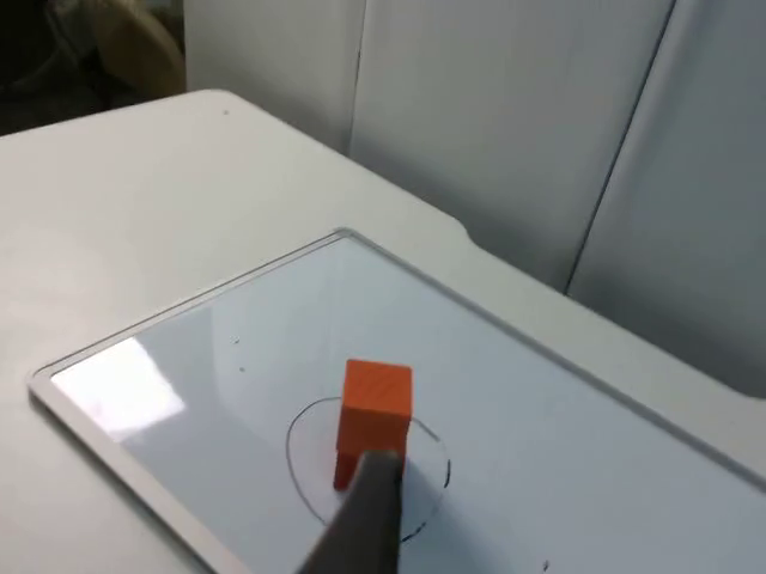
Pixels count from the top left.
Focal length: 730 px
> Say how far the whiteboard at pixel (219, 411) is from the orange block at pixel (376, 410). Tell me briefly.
Straight-line distance, the whiteboard at pixel (219, 411) to the orange block at pixel (376, 410): 170 mm.
